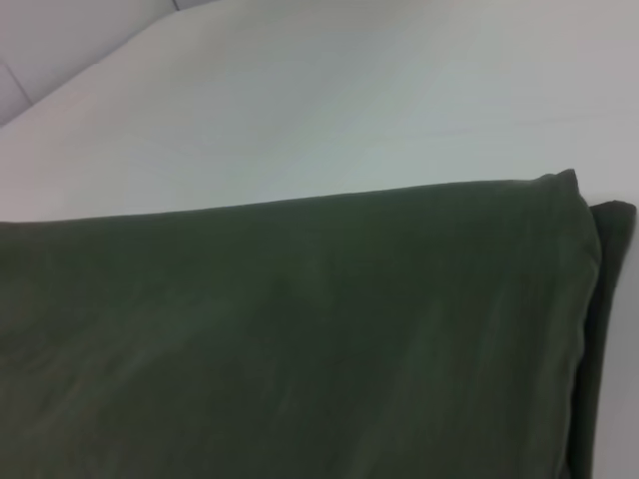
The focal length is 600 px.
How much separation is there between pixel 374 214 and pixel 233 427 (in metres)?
0.155

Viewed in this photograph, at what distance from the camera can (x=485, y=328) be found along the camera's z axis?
0.262m

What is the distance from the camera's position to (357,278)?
31.9 cm

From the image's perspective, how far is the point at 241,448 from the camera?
0.254m

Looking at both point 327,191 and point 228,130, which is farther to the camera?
point 228,130

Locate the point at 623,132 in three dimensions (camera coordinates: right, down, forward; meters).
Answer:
(0.171, -0.063, 0.350)

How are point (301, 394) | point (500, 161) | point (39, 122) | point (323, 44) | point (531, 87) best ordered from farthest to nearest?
point (39, 122)
point (323, 44)
point (531, 87)
point (500, 161)
point (301, 394)

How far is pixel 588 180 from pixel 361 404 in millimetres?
176

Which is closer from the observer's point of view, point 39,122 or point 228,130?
point 228,130

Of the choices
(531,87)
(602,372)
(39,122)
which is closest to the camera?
(602,372)

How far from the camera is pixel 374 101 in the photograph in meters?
0.510

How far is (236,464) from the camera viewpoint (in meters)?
0.248

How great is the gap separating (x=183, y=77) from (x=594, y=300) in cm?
65.4

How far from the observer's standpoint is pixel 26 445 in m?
0.302

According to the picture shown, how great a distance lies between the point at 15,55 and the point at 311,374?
866 millimetres

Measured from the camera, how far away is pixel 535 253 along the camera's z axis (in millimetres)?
288

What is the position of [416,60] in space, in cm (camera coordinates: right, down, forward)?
(8.4, -16.6, 55.4)

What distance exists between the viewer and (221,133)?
576 mm

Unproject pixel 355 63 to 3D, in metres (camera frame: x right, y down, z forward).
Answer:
(0.031, -0.178, 0.605)

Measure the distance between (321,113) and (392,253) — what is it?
239mm

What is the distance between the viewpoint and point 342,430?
24.6 cm

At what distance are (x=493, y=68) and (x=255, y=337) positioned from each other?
1.005ft
